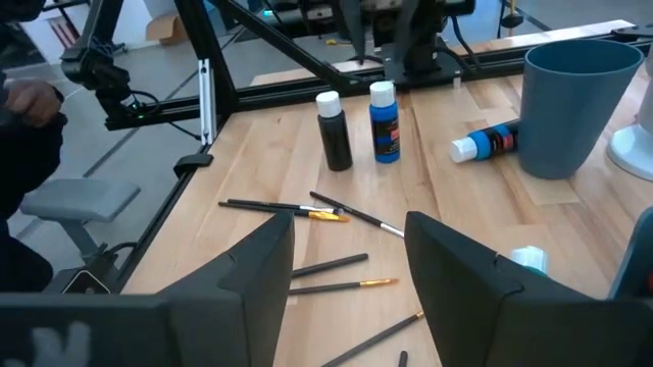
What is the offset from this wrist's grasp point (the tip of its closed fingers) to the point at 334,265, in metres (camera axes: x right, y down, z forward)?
(-0.001, 0.058, 0.207)

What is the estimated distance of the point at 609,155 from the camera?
360mm

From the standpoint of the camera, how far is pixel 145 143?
100.30 inches

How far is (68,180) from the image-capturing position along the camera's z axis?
67.1 centimetres

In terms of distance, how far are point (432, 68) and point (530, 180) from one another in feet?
0.936

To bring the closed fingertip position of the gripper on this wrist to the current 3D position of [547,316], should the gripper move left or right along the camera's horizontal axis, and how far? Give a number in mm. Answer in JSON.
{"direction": "right", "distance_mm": 23}

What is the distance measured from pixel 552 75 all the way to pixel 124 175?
2456 mm

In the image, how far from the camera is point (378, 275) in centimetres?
30.2

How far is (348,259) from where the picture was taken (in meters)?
0.318

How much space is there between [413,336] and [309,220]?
166 millimetres

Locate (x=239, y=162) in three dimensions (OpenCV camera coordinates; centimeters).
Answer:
(-12.7, -3.4, 49.8)

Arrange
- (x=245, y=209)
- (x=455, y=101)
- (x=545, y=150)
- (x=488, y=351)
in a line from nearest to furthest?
(x=488, y=351) → (x=545, y=150) → (x=245, y=209) → (x=455, y=101)

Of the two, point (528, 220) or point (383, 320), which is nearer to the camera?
point (383, 320)

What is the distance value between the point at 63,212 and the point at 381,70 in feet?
2.085

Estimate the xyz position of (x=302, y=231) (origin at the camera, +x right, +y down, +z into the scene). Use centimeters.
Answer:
(-2.3, 5.1, 36.2)

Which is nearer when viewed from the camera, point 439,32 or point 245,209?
point 245,209

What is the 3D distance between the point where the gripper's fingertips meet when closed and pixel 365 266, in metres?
0.213

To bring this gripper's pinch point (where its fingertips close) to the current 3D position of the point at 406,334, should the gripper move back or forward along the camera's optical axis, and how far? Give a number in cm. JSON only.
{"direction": "forward", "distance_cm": 14.7}

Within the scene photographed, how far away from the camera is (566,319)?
0.045 meters

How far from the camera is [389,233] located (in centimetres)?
33.7

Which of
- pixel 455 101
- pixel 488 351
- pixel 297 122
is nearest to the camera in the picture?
pixel 488 351

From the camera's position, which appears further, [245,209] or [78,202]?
[78,202]

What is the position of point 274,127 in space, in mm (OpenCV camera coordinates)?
(-83, -97, 561)

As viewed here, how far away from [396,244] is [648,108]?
0.277 m

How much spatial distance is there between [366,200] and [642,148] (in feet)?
0.965

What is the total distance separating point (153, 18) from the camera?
182.79 inches

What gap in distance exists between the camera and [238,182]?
45.8 cm
